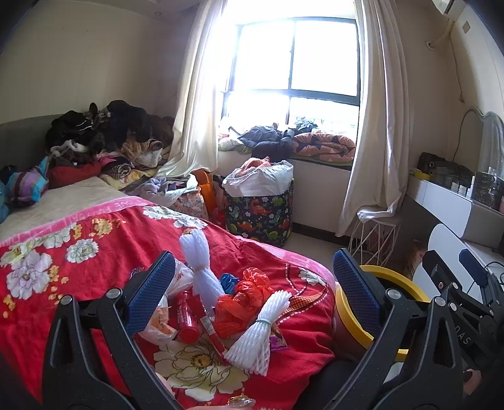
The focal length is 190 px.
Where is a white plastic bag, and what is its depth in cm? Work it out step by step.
Pixel: (266, 181)
Edges: (223, 187), (293, 175)
Size in pixels = √((293 − 223)² + (187 − 175)²) = 71 px
Physical size ≈ 50.2 cm
Depth = focal length × physical size ÷ size in pixels = 190 × 50.2 ÷ 71 = 134.3 cm
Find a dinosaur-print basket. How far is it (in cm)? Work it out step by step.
Pixel: (258, 218)
Edges: (225, 215), (292, 213)
Size in pixels = √((292 − 225)² + (215 − 213)²) = 67 px
Physical size ≈ 50.3 cm
Depth = focal length × physical size ÷ size in pixels = 190 × 50.3 ÷ 67 = 142.6 cm
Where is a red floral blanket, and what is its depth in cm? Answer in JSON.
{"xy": [93, 255], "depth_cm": 34.5}
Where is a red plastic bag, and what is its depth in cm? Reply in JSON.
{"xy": [235, 311], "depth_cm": 23.8}
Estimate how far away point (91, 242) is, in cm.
38.5
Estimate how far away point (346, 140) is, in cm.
136.8
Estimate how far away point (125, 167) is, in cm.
141.9
